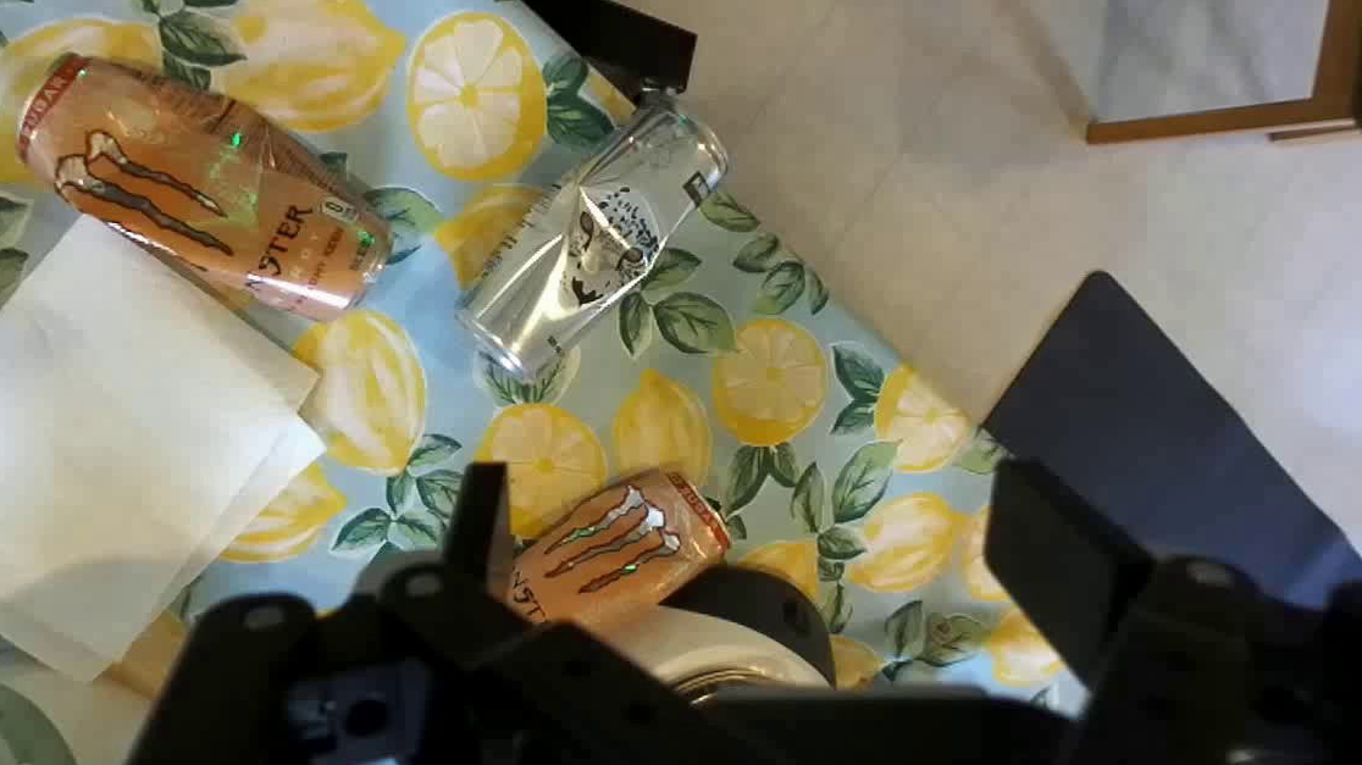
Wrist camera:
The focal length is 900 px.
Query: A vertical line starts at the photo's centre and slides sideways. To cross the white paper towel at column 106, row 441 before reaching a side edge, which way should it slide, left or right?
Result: Left.
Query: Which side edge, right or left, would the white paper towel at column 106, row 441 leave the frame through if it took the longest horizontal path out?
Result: Right.
